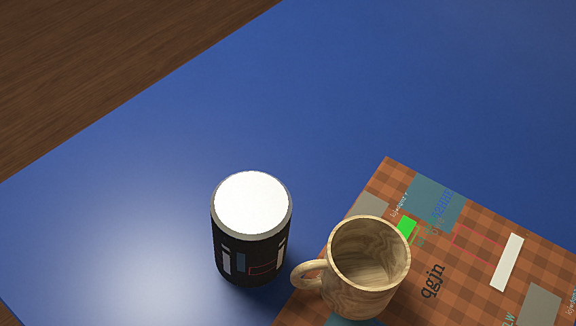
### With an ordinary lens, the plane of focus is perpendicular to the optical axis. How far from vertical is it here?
53°

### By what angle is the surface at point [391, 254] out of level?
89°

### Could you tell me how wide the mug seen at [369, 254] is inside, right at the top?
7.2 centimeters

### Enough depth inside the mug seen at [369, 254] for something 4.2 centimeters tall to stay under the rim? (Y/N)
Y

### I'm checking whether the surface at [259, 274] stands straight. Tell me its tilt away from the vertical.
0°

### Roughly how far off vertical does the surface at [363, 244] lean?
1°

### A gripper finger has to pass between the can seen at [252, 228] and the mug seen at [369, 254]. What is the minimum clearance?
1.8 centimeters

